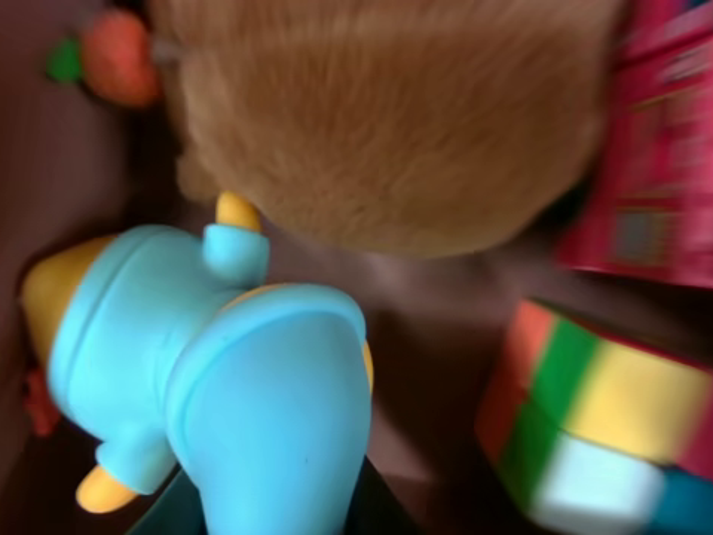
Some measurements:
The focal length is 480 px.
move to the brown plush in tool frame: 2.1 cm right; 5.8 cm up; 1.9 cm forward.
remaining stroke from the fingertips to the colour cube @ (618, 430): 1.2 cm.
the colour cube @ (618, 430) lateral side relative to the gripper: Right.
